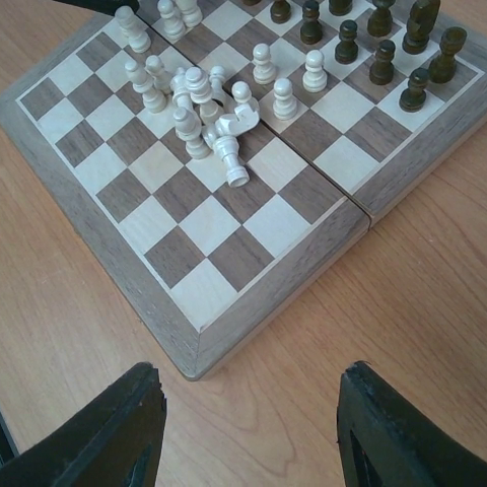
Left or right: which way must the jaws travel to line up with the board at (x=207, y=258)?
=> Left, judging by the image.
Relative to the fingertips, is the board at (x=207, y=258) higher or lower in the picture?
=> In the picture, the board at (x=207, y=258) appears higher than the fingertips.
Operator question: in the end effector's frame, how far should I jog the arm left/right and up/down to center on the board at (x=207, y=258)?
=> It's 0.027m left and 0.044m down in the gripper's frame.
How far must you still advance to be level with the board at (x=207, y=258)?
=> About 0.147m.
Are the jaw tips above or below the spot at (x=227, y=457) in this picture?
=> The jaw tips appear above the spot at (x=227, y=457) in the picture.
